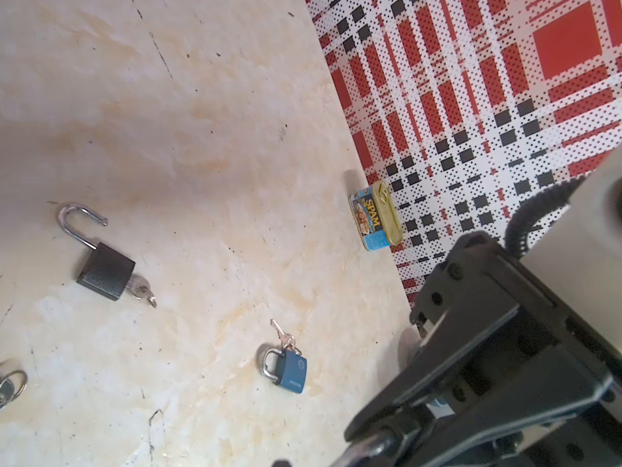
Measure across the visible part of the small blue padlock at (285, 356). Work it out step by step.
True size ≈ 4.8 cm
Opposite edges: (265, 351), (306, 362)
Apparent size = √((306 - 265)² + (362 - 351)²) = 42 px
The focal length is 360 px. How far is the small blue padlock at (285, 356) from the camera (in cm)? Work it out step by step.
Depth = focal length · true size / apparent size = 360 · 4.8 / 42 = 41.1 cm
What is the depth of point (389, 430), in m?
0.11
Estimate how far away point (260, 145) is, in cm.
43.8
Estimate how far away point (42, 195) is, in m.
0.25
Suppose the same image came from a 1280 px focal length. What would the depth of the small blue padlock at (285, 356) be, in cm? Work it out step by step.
Depth = focal length · true size / apparent size = 1280 · 4.8 / 42 = 146.3 cm
